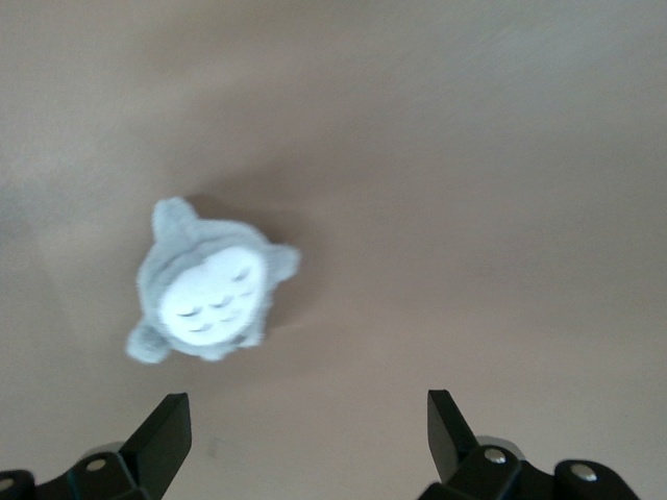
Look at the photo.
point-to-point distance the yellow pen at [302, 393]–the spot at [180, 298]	no yellow pen in view
